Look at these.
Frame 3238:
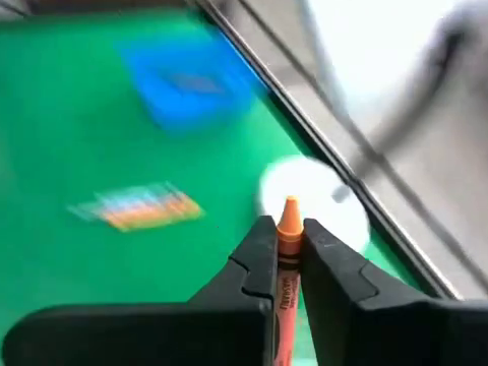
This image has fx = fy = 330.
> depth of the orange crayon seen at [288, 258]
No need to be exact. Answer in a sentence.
Its depth is about 4 inches.
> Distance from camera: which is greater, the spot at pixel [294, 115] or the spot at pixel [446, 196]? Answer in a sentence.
The spot at pixel [446, 196] lies farther out.
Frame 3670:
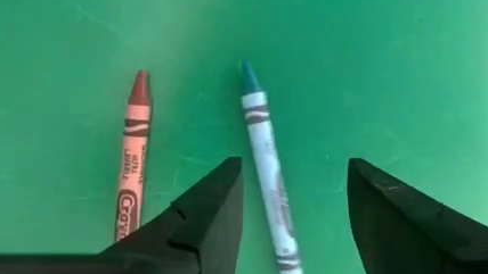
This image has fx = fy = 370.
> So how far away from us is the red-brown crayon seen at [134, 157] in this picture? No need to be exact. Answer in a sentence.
The depth is 6 inches.
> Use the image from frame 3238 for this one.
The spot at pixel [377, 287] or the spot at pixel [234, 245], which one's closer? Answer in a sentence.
The spot at pixel [377, 287] is nearer the lens.
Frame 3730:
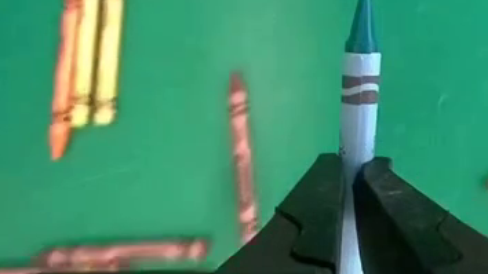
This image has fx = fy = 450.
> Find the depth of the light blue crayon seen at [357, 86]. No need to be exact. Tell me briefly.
Close to 4 inches.
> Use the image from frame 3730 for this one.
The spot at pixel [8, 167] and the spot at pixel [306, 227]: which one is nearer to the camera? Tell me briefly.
Going with the spot at pixel [306, 227].
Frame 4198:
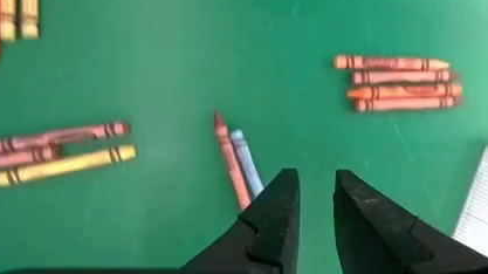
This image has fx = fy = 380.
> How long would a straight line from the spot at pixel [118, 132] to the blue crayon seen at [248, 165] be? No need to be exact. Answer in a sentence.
They're about 3 inches apart.
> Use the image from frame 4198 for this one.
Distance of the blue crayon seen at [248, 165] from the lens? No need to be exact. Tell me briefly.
10 inches from the camera.
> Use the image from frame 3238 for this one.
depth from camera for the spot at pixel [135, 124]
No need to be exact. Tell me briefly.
17 inches from the camera.
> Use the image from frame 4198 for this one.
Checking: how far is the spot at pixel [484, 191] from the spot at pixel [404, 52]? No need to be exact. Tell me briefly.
Straight line: 5 inches.
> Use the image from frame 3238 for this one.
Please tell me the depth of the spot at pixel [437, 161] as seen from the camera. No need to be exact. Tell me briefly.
Estimated at 70 inches.
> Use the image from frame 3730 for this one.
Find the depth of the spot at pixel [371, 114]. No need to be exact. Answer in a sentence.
The camera is 4 inches from the spot at pixel [371, 114].
